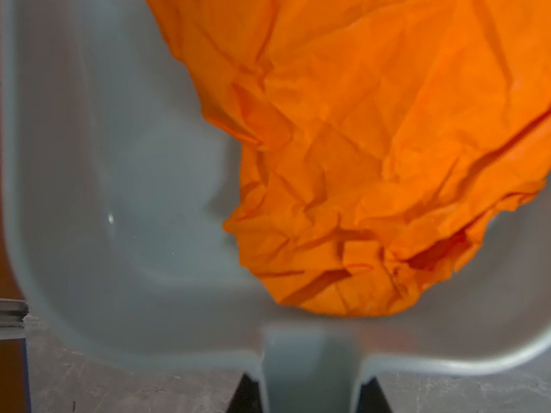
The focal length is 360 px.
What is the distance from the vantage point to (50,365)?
566 millimetres

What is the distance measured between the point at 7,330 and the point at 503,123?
73.8 centimetres

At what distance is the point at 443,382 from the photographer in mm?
365

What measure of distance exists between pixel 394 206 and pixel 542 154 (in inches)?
1.29

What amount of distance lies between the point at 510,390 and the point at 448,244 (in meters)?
0.358

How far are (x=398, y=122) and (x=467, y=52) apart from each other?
0.019m

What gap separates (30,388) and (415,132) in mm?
668

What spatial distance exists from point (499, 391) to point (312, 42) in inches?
15.69

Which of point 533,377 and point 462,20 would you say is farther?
point 533,377

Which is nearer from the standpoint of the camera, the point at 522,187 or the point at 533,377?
the point at 522,187

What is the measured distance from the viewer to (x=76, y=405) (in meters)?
0.530

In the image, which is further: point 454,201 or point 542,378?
point 542,378

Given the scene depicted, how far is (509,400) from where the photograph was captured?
0.339 metres

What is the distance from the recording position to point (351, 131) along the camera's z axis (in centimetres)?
7.1

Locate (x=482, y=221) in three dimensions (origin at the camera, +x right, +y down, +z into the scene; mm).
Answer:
(46, 3, 76)

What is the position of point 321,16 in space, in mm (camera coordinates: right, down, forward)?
(9, -34, 65)

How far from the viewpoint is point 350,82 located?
0.227 ft

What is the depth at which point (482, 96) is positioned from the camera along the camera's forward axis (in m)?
0.066

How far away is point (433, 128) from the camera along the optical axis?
68 mm

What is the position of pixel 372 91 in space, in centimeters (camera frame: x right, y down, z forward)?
(2.0, -2.2, 6.9)

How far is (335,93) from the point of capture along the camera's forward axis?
0.070 m
